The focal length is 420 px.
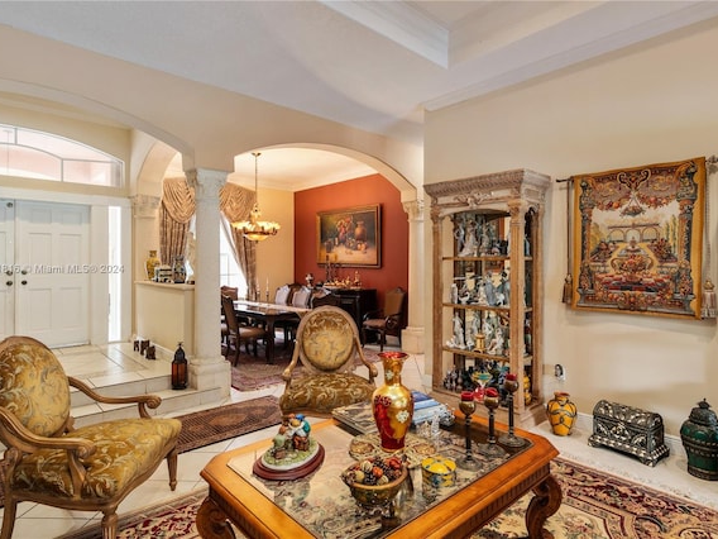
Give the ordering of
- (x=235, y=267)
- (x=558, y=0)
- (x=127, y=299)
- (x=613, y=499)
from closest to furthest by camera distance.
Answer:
(x=613, y=499) → (x=558, y=0) → (x=127, y=299) → (x=235, y=267)

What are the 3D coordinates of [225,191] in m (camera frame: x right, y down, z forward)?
(-2.66, -1.55, 8.41)

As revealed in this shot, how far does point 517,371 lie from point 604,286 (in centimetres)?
95

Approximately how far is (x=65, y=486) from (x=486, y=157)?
3.87m

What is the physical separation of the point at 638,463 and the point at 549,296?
1363mm

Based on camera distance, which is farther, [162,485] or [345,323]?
[345,323]

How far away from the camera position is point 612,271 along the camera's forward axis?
126 inches

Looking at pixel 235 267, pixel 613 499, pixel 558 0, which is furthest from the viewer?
pixel 235 267

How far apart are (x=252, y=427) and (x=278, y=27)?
126 inches

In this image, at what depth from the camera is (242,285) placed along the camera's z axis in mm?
8812

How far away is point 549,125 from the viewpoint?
3557mm

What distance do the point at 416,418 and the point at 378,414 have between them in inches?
19.9

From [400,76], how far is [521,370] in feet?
9.13

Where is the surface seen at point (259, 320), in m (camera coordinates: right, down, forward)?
(-1.40, 0.72, 5.94)

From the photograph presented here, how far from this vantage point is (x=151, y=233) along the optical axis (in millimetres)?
6135

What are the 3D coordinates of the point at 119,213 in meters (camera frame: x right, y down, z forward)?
(-3.48, -0.82, 6.14)

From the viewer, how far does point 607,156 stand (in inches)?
127

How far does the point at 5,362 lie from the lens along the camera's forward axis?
207cm

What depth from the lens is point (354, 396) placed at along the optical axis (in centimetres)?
313

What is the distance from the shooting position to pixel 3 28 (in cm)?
315

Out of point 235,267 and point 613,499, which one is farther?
point 235,267

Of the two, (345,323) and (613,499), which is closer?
(613,499)

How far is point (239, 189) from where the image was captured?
28.3 ft
